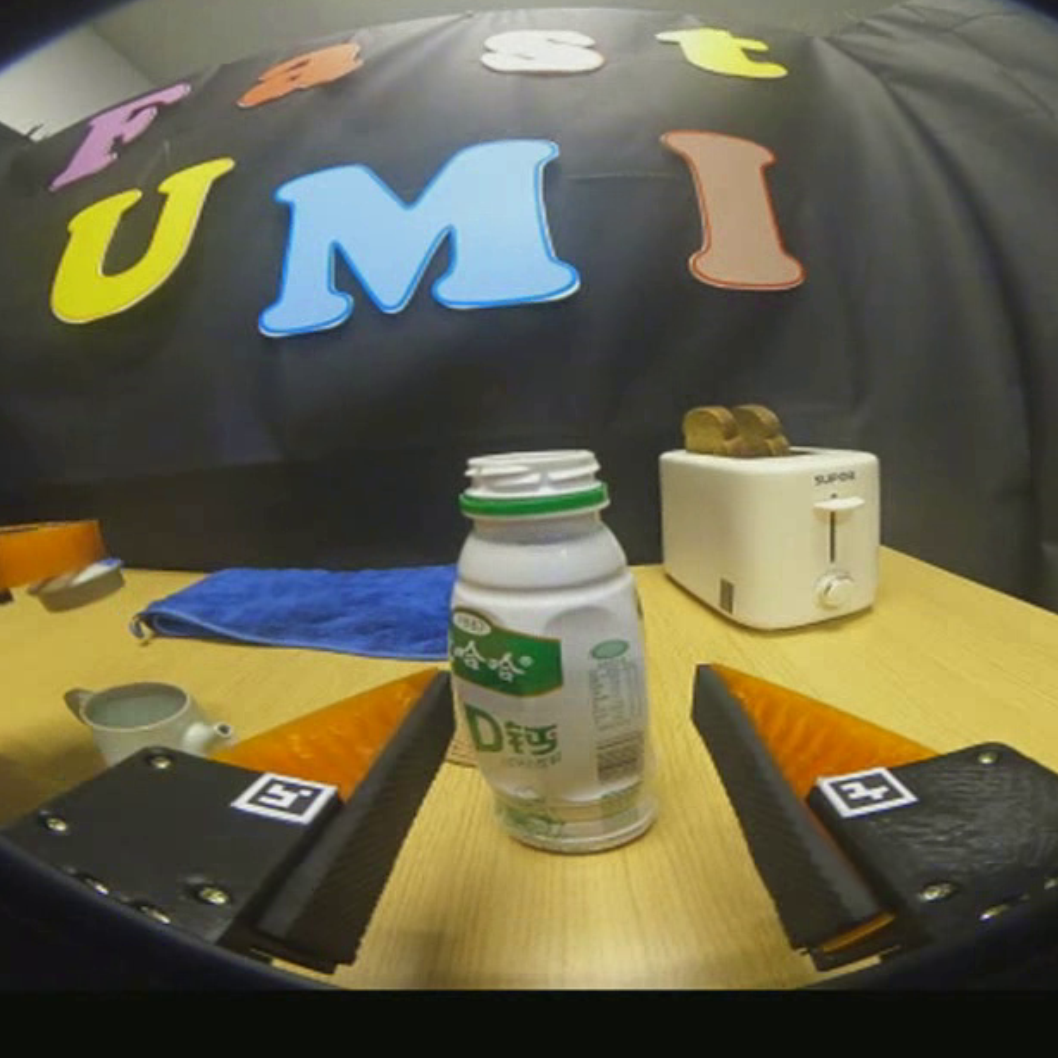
Query: When the toaster and the lid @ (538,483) are slid together sideways, which edge of the toaster makes contact, left or right?
A. right
B. left
Result: B
Query: Between the toaster and the bottle @ (545,607), which would min() with key set to pixel x return, the toaster or the bottle @ (545,607)?
A. the toaster
B. the bottle
Result: B
Query: Assuming they are the same real size, which would fill less of this camera's frame, the lid or the toaster?
A. the lid
B. the toaster
Result: B
Query: Were the two exactly the same model, which would appear bigger in this gripper's view, the toaster or the lid?
A. the toaster
B. the lid
Result: B
